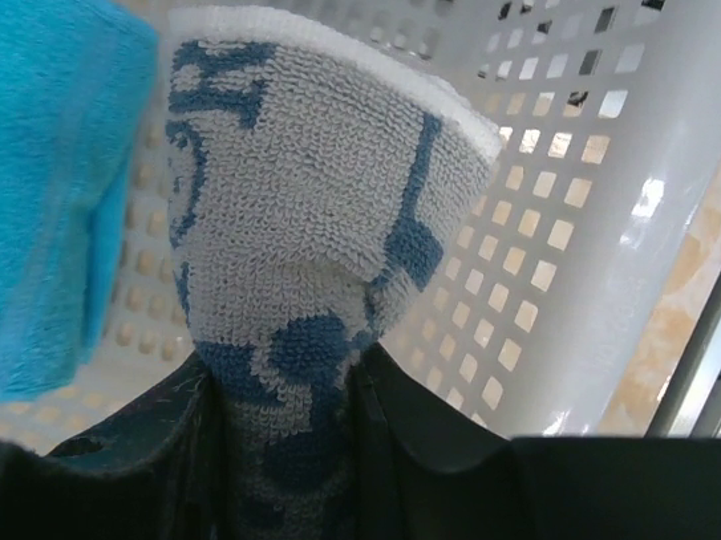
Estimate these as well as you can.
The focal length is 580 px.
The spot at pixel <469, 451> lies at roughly 0.072 metres from the camera.
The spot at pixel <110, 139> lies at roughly 0.170 metres from the camera.
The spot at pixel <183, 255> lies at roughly 0.104 metres from the camera.
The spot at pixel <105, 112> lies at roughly 0.165 metres from the camera.
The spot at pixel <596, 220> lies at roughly 0.125 metres from the camera.
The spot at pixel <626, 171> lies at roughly 0.120 metres from the camera.
